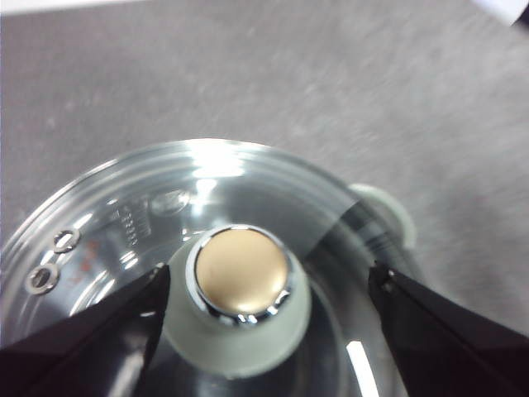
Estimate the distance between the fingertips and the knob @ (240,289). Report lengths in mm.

Measured from the fingertips, the knob @ (240,289) is 28 mm away.

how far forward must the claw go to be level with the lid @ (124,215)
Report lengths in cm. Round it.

In the gripper's forward direction, the gap from the tips to the lid @ (124,215) measures 11 cm.

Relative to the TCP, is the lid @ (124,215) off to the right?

No.

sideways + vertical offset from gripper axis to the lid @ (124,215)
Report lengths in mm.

Aligning the claw with the lid @ (124,215) in the gripper frame takes 95 mm left and 24 mm down.

